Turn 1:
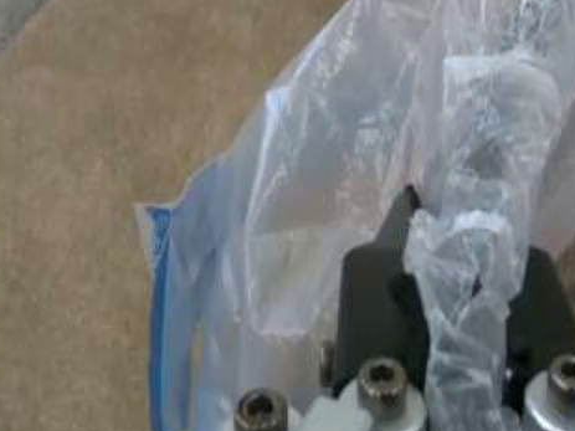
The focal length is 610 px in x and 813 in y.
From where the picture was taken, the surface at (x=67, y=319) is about 21.7 inches away.
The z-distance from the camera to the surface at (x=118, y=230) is 24.5 inches.
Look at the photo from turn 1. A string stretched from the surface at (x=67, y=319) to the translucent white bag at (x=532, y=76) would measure 19.9 inches.
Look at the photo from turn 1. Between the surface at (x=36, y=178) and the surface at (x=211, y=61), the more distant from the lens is the surface at (x=211, y=61).
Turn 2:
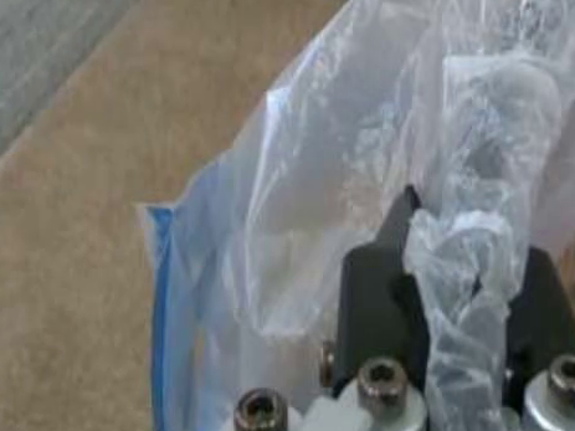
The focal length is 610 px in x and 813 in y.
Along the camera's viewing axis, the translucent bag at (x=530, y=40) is 4.6 inches out.
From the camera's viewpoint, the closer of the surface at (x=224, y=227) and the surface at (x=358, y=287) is the surface at (x=358, y=287).
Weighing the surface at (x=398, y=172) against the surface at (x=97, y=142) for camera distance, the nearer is the surface at (x=398, y=172).
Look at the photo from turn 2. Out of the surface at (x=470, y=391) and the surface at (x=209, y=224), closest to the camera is the surface at (x=470, y=391).
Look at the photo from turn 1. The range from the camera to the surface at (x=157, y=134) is 28.4 inches.
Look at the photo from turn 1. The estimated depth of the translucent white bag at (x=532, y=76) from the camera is 4.3 inches.
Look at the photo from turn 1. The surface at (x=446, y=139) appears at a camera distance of 4.4 inches.
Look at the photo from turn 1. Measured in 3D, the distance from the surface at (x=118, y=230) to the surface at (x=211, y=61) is 11.0 inches.
